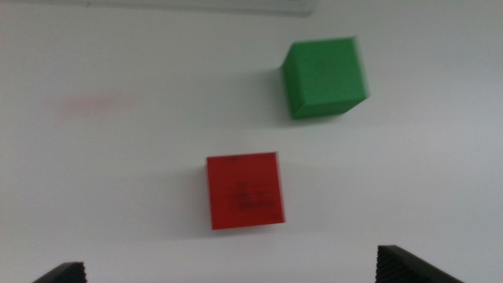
An arrow in the image starts at the green cube near (324, 77) and ends at the red cube near (244, 191). Ignoring vertical movement, which way does it point, right or left?
(A) left (B) right
Answer: (A) left
If the green cube near (324, 77) were moved to the other side of the red cube near (244, 191), which way would it travel in the picture, right or left?
(A) left (B) right
Answer: (A) left
If y coordinates were measured upward from the bottom edge of the photo, which of the red cube near (244, 191) or the green cube near (324, 77) would have the larger y?
(A) the green cube (B) the red cube
Answer: (A) the green cube
